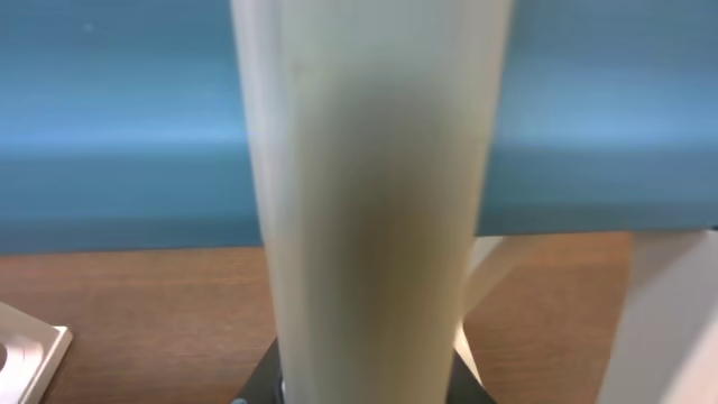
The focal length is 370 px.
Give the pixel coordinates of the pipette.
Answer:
(370,191)

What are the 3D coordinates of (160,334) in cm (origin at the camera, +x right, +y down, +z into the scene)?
(-14.7, 9.8, 27.5)

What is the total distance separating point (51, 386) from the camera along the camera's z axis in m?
0.245

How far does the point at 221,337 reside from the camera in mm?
275

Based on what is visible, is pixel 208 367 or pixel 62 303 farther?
pixel 62 303

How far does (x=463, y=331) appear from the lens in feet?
0.944

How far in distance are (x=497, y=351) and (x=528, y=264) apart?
102mm

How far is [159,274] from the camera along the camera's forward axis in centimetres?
31.6

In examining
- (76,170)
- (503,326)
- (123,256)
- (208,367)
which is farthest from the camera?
(123,256)

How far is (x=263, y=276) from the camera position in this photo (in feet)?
1.044

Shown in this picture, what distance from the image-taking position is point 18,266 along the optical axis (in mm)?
317

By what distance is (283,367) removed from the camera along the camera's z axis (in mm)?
68

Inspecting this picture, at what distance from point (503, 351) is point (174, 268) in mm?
279

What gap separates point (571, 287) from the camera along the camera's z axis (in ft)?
1.050

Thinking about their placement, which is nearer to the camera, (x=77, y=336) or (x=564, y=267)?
(x=77, y=336)

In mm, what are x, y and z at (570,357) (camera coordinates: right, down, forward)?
(159, 113, 272)

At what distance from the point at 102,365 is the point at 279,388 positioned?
0.266 m

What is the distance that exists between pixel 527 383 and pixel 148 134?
0.944 ft
